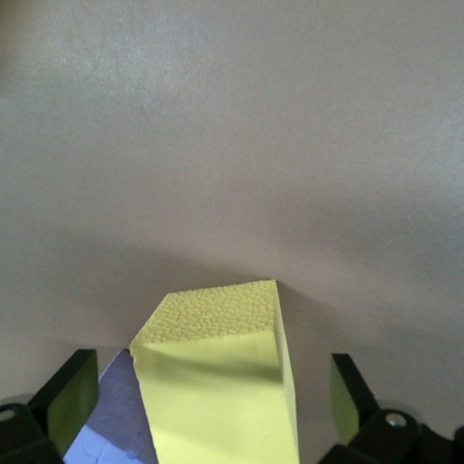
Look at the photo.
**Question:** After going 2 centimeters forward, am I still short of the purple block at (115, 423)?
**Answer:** nope

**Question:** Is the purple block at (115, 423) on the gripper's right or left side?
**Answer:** left

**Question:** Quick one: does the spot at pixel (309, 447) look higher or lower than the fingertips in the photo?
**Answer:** lower

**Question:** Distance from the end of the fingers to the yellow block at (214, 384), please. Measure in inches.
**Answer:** 0.4

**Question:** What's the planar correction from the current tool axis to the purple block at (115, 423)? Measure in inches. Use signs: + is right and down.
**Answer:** -1.8, 1.1

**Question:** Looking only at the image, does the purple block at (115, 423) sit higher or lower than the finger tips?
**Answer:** lower

